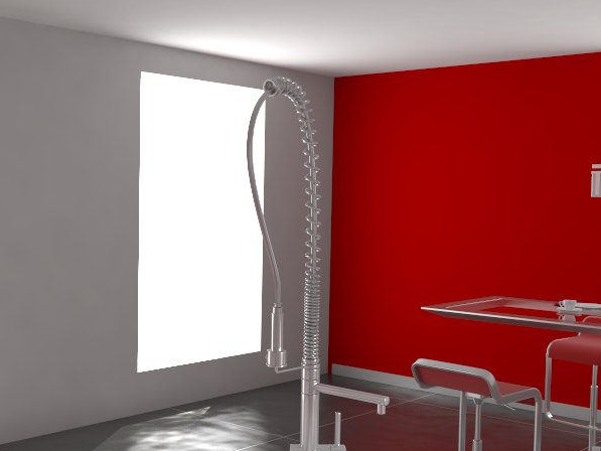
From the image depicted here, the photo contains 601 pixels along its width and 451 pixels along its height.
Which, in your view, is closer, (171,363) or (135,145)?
(135,145)

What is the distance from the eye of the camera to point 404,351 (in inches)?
292

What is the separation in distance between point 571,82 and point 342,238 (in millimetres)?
2319

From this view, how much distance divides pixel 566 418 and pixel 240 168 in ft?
10.3

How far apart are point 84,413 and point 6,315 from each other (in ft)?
3.03

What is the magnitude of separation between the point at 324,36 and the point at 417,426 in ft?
8.85

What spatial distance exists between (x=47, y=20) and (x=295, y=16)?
1.52 m

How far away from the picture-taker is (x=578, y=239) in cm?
649

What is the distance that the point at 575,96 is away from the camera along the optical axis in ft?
21.3

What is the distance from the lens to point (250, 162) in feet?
5.91

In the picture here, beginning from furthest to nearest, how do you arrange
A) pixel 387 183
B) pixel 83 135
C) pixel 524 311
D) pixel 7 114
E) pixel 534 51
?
pixel 387 183 > pixel 534 51 > pixel 83 135 > pixel 7 114 > pixel 524 311

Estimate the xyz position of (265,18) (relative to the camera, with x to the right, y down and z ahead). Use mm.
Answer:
(-210, -1221, 5298)

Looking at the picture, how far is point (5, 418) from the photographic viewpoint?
539 cm

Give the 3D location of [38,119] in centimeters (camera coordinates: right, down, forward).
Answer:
(-164, -66, 551)

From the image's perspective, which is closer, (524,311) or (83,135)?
(524,311)

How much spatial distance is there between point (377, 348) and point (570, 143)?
2.33m

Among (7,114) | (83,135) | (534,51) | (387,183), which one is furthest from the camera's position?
(387,183)

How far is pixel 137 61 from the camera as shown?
241 inches

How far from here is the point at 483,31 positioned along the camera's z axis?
5.66m

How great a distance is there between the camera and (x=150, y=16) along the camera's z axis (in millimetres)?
5262

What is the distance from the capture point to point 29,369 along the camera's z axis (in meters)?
5.52

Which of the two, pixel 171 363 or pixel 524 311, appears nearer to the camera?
pixel 524 311

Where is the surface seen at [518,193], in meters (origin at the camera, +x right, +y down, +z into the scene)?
(1.62, -0.23, 6.77)
